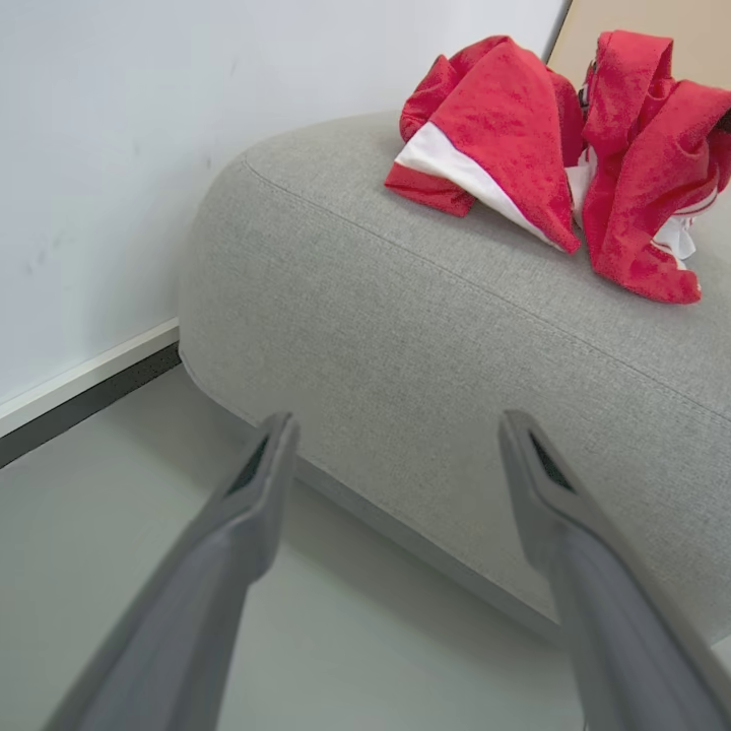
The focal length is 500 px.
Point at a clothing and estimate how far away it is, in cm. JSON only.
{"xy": [622, 169], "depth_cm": 32.7}
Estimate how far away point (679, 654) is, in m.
0.055
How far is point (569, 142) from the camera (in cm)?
35.9
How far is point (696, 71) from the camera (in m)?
1.227
